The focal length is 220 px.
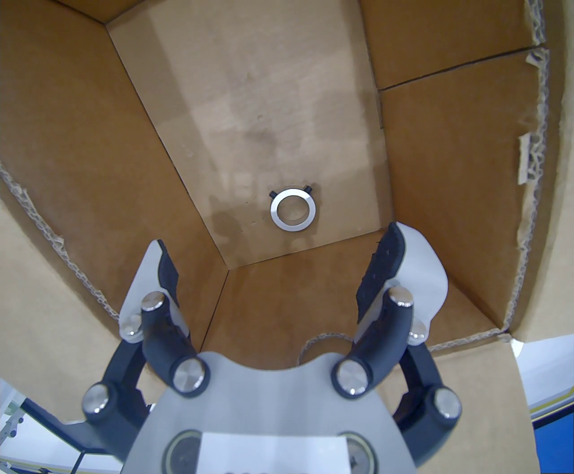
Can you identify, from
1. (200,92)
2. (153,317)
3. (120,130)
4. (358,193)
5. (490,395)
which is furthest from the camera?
(358,193)

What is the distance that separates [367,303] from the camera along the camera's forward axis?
0.090 meters

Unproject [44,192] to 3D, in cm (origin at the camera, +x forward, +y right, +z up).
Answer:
(10.3, -12.0, 1.8)

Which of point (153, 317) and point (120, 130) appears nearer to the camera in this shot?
point (153, 317)

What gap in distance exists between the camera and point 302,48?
7.19 inches

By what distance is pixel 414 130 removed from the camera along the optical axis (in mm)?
158

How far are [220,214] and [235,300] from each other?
0.328ft

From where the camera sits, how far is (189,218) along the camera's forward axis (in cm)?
23.3

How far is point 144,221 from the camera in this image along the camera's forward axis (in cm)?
16.7

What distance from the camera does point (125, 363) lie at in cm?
7.1

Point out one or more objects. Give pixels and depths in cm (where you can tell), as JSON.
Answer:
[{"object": "silver metal ring", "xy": [293, 209]}, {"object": "box floor", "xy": [251, 103], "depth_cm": 20.4}]

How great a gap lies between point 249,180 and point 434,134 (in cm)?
17.1

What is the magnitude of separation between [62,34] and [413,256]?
0.254m

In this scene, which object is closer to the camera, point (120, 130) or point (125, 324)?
point (125, 324)

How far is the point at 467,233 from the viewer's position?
132 millimetres

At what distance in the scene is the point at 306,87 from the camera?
0.196 metres

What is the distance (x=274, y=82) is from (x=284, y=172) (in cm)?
8.5

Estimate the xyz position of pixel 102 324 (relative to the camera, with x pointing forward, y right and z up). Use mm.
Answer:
(120, -103, -57)
